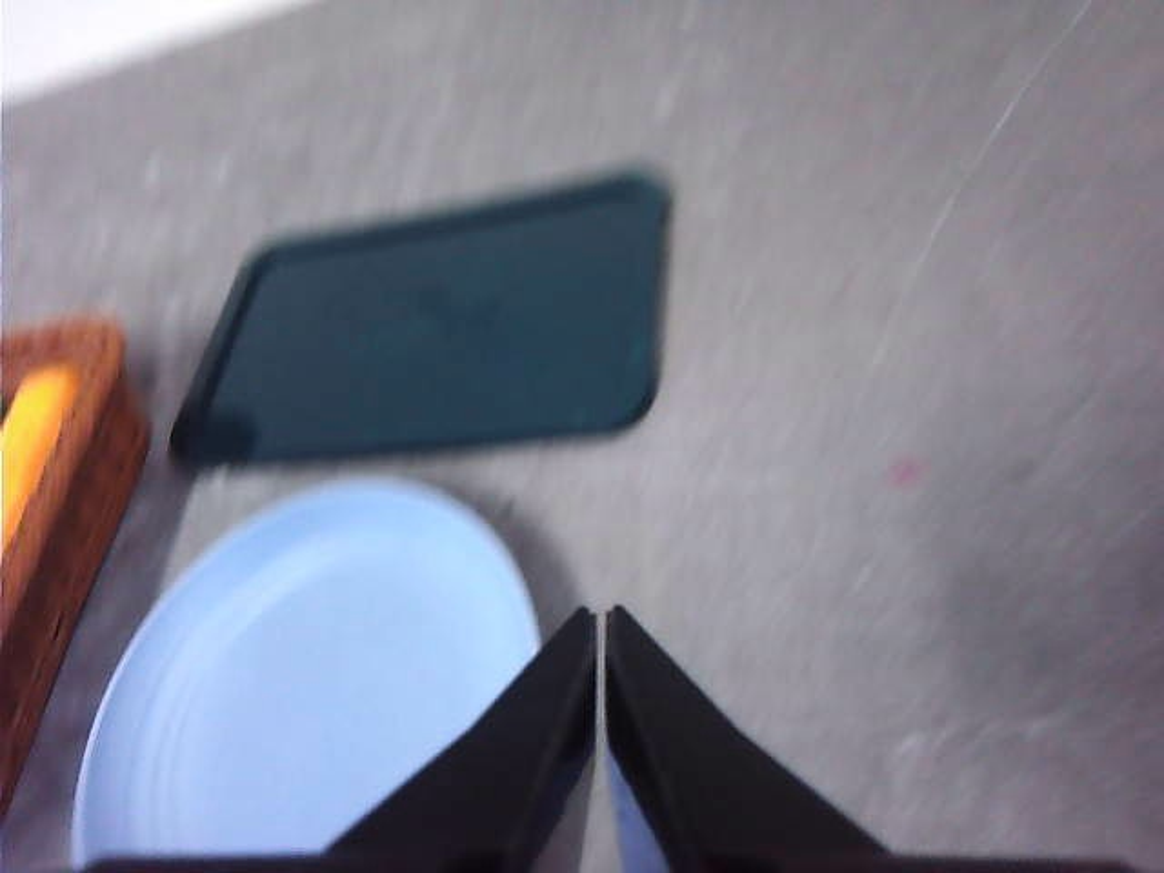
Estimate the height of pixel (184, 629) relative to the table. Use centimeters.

Approximately 1.6 centimeters

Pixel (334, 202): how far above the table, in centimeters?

Approximately 0.0 centimeters

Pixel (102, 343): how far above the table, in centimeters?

Approximately 6.0 centimeters

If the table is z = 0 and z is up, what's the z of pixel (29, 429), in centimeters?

Approximately 5.8 centimeters

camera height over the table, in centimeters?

Approximately 28.3 centimeters

